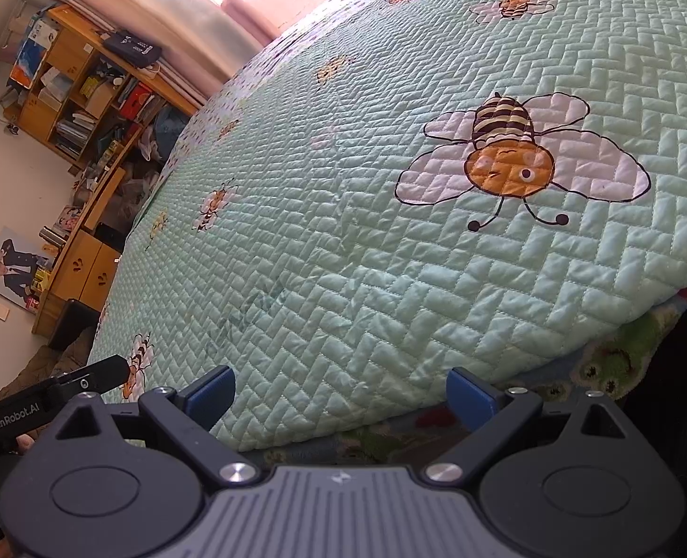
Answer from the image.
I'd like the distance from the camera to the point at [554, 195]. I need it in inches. 7.9 in
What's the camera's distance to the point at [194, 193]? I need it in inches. 29.4 in
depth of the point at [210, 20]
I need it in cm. 181.5 cm
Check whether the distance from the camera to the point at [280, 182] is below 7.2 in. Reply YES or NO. NO
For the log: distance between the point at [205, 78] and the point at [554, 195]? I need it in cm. 262.3 cm
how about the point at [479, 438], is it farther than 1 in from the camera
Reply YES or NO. YES
